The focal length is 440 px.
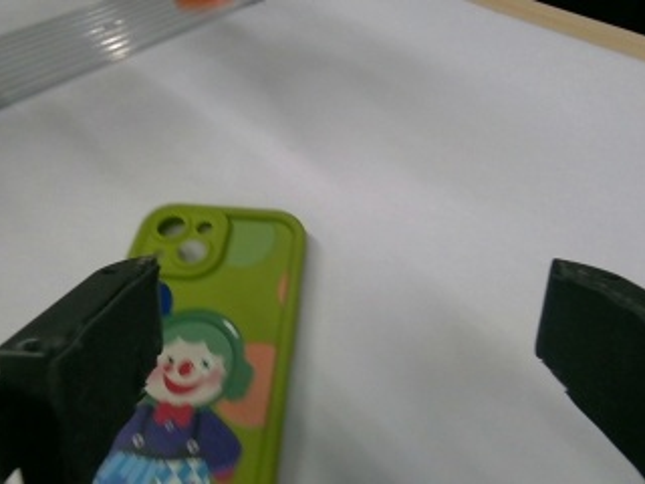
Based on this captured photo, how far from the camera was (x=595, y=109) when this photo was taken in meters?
0.27

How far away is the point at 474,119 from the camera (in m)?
0.26

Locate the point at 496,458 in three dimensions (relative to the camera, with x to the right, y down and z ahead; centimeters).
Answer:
(5.8, 7.2, 14.6)

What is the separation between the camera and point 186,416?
143mm

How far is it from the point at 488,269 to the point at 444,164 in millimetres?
69

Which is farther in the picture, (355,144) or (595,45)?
(595,45)

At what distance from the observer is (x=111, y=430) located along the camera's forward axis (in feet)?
0.23

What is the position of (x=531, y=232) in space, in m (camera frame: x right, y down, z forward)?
(0.097, -0.004, 0.207)

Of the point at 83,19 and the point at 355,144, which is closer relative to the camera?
the point at 355,144

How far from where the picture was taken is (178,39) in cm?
32.5

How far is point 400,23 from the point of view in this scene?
0.34 metres

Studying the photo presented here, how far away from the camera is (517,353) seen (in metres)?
0.17

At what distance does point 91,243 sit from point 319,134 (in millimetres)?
134

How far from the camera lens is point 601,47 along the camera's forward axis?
311 millimetres

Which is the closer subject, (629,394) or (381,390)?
(629,394)

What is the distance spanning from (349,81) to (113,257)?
0.601ft

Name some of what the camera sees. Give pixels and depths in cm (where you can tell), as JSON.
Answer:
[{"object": "clear tray", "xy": [51, 47]}, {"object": "green clown case", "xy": [206, 341], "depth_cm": 16.0}]

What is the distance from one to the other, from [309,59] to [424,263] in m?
0.18
